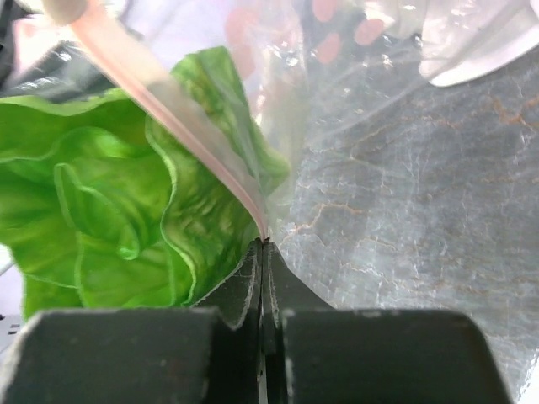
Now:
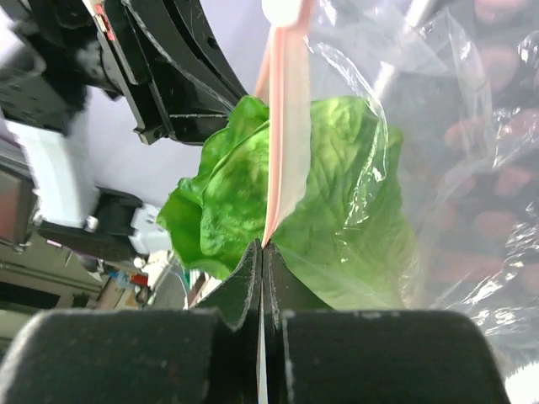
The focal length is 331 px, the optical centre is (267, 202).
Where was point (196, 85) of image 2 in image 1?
out of view
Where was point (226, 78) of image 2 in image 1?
moved
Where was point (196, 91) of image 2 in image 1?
out of view
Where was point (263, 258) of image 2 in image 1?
on the gripper
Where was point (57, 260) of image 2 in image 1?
out of view
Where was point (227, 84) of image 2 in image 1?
moved
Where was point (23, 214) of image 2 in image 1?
out of view
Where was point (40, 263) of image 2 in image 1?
out of view
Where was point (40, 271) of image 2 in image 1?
out of view
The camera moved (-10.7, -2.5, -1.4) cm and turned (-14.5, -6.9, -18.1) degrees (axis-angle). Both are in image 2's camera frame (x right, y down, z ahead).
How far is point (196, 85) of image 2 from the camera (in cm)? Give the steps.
Match in image 1: out of view, so can't triangulate
Estimated depth ~ 22.1 cm
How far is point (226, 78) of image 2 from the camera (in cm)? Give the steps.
Match in image 1: it moved, so can't triangulate
Estimated depth ~ 22.3 cm
